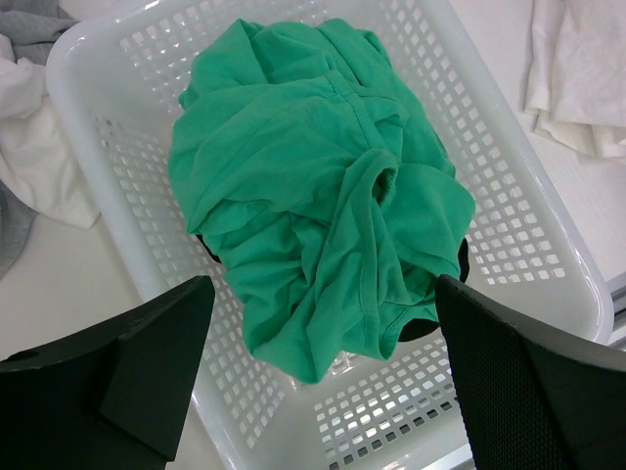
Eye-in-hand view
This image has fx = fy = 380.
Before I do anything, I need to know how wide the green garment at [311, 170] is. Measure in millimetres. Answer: roughly 168 mm
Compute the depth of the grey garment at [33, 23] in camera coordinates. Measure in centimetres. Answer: roughly 31.0 cm
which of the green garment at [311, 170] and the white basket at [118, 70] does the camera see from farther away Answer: the white basket
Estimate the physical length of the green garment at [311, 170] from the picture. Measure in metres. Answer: roughly 0.244 m
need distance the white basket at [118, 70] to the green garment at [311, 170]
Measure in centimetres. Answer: roughly 17.7 cm
